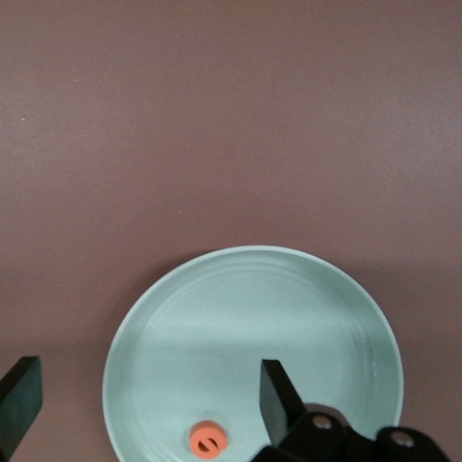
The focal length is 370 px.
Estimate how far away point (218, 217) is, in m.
0.26
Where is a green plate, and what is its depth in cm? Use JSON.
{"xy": [272, 318], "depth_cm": 26.1}
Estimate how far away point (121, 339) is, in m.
0.24
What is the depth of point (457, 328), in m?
0.27
